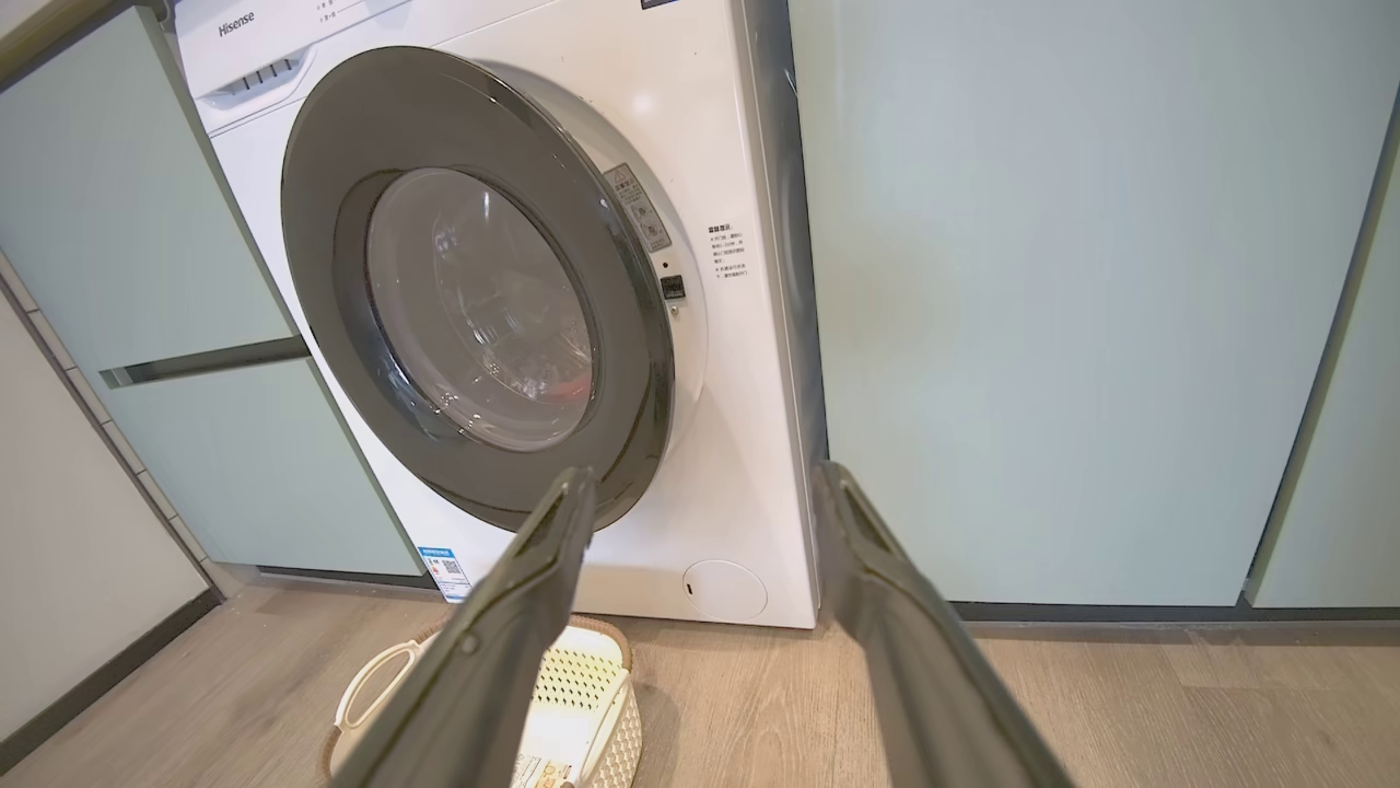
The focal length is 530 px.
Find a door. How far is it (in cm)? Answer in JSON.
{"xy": [329, 197], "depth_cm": 55.3}
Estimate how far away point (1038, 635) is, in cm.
66.3
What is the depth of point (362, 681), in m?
0.57
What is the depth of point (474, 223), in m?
0.57
